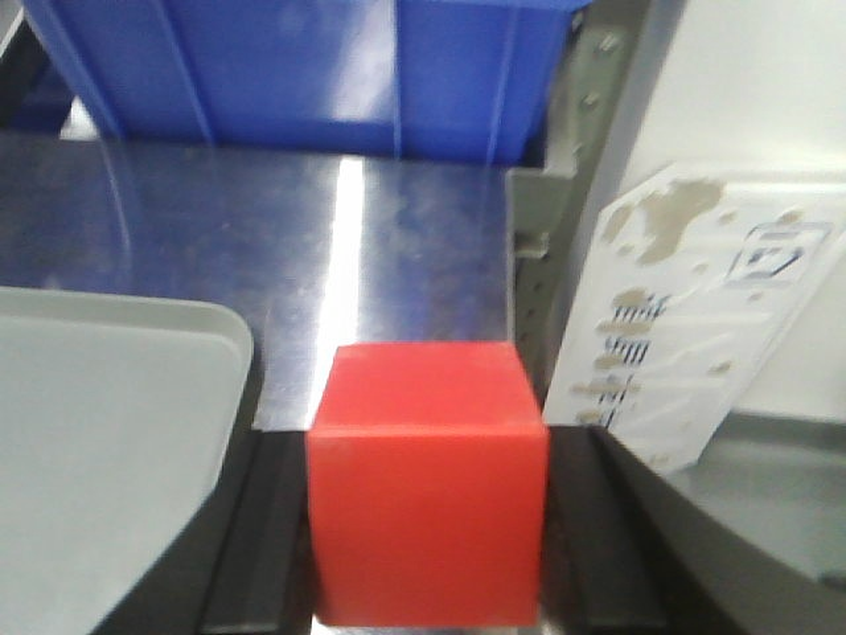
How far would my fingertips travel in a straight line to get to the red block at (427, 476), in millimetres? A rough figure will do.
29
